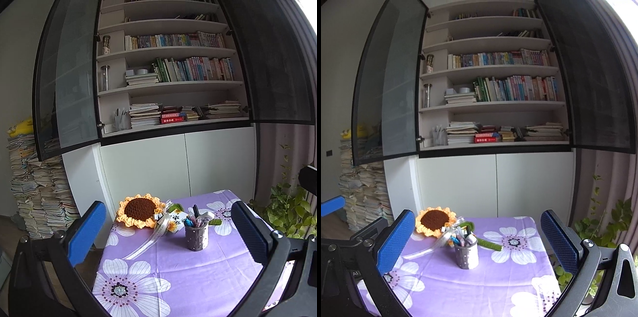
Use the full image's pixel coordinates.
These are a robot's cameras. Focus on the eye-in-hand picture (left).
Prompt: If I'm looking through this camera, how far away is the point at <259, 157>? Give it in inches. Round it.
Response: about 37in

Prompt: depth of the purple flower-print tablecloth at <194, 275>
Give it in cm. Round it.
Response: about 29cm

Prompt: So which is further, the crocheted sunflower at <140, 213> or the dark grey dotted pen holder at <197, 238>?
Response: the crocheted sunflower

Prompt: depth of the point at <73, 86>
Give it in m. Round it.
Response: about 0.57m

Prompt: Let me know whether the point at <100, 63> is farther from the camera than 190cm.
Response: no

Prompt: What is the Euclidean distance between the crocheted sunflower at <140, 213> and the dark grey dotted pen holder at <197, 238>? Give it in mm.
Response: about 249mm

